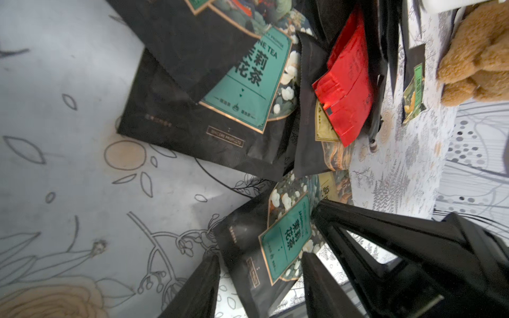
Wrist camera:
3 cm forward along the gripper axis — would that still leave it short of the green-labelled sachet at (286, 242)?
no

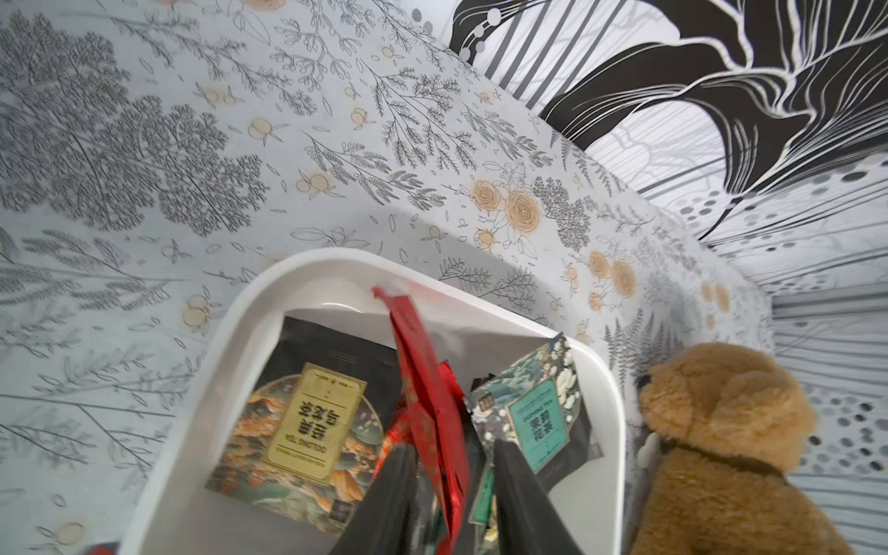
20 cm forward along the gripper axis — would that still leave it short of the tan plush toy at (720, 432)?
no

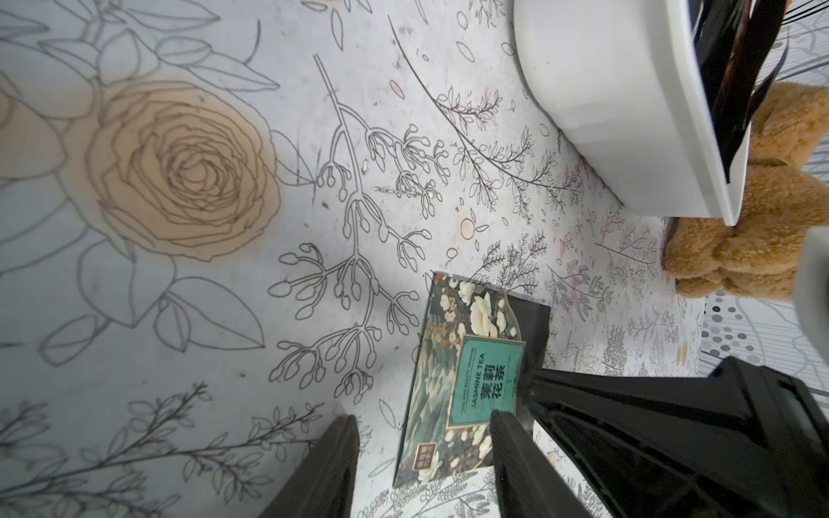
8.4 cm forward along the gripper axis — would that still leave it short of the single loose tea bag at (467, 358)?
no

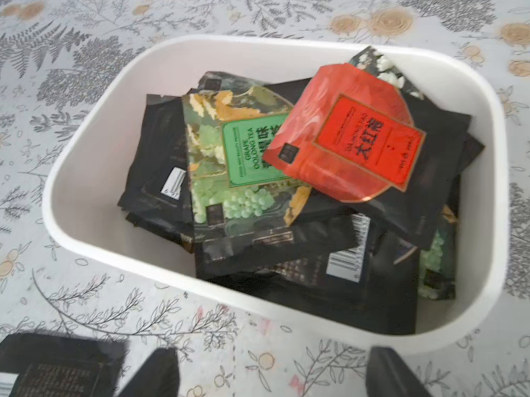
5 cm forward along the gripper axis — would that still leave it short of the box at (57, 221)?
yes

